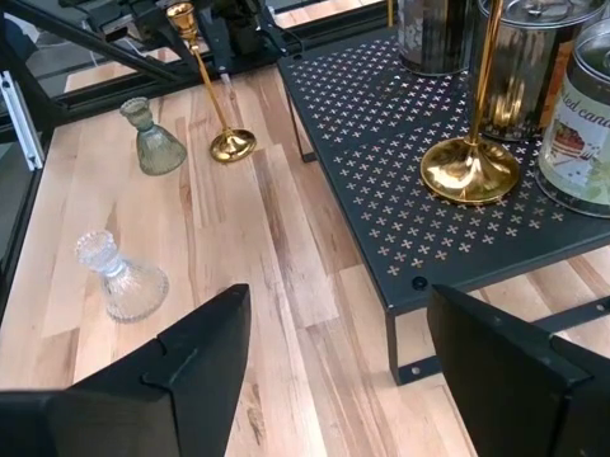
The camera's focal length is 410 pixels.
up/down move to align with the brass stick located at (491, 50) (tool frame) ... up by 70 mm
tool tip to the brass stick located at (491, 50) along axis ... 157 mm
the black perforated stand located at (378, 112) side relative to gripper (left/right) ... right
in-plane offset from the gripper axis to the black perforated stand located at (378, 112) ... right by 50 mm and up by 26 mm
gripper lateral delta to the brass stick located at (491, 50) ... right by 93 mm
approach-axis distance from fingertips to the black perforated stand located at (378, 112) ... 277 mm
